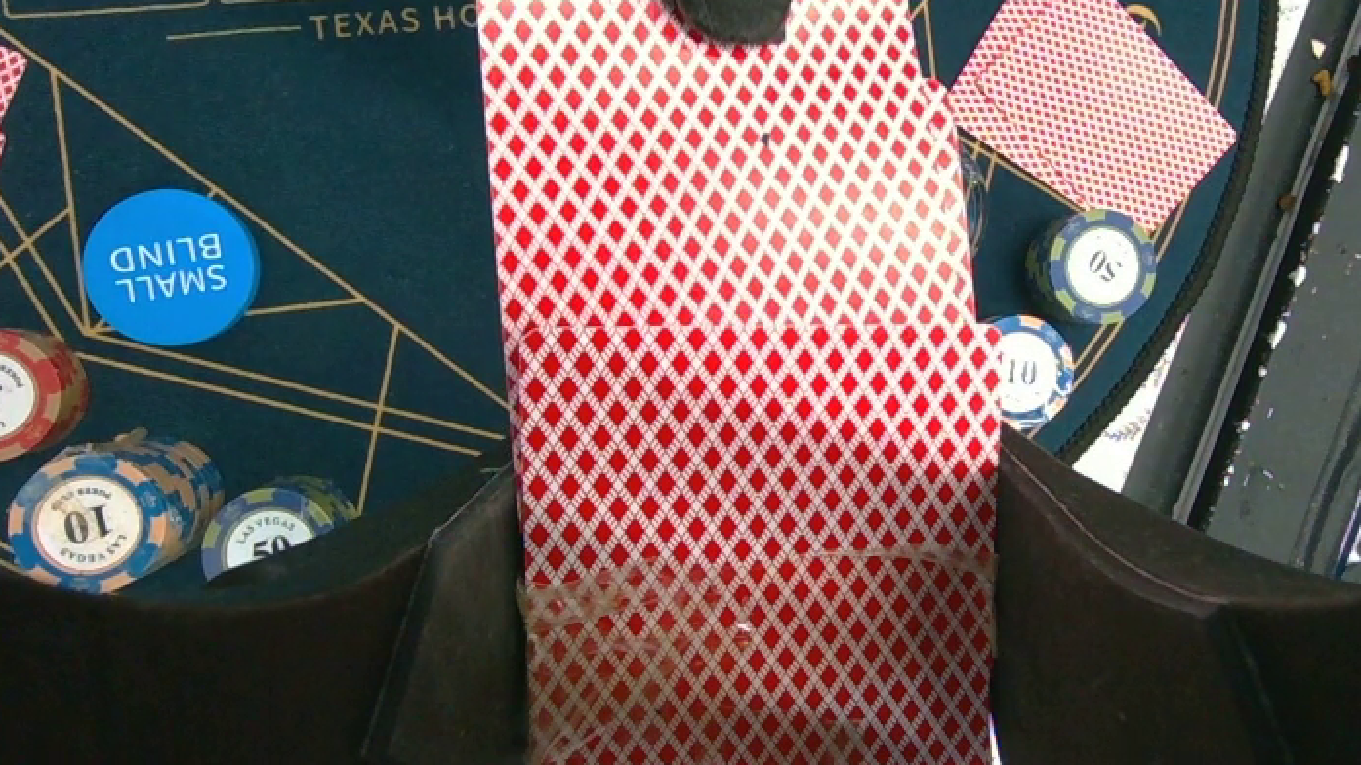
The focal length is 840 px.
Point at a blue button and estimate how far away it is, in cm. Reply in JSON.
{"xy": [170, 260], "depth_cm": 26.5}
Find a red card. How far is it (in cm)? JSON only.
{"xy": [756, 463], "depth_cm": 10.9}
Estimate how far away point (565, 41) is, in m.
0.110
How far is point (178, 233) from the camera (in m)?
0.265
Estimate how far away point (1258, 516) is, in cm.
33.0
